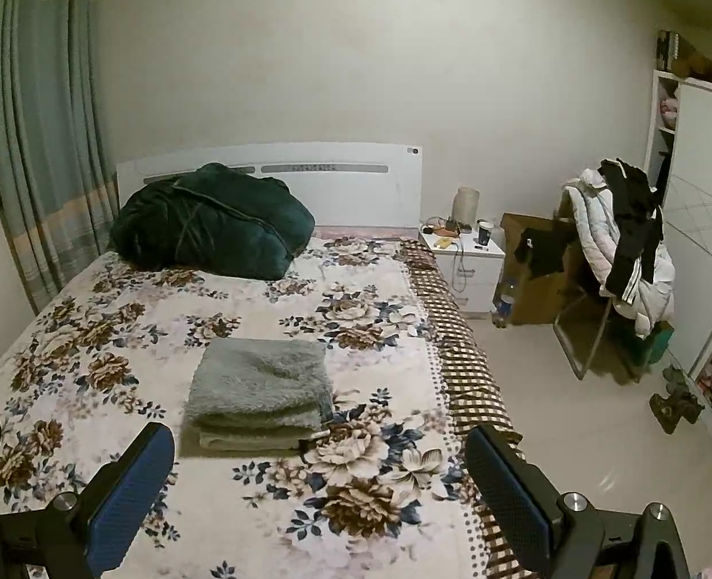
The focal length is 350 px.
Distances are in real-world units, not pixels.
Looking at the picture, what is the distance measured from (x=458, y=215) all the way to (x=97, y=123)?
2148mm

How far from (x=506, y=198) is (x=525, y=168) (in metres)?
0.233

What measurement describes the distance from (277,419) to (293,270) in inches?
32.94

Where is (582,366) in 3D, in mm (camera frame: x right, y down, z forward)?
(1307, 395, 1683)

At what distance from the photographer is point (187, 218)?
4.395 ft

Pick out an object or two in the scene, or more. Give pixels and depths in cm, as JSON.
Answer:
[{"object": "folded grey towel", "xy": [260, 387], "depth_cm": 70.9}]

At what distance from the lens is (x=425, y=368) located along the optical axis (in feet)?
3.182

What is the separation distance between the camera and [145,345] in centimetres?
95.5

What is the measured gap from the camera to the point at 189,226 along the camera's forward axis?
1.334 meters

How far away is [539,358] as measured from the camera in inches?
70.08

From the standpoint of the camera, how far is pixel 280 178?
1.803 m

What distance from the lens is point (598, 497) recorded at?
102.7cm

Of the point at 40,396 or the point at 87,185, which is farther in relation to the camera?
the point at 87,185

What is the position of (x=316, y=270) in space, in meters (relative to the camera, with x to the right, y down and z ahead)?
(-0.160, -0.080, 1.442)

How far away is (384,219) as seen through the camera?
1.946 m

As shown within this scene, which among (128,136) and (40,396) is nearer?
(40,396)

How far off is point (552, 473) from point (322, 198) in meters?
1.745
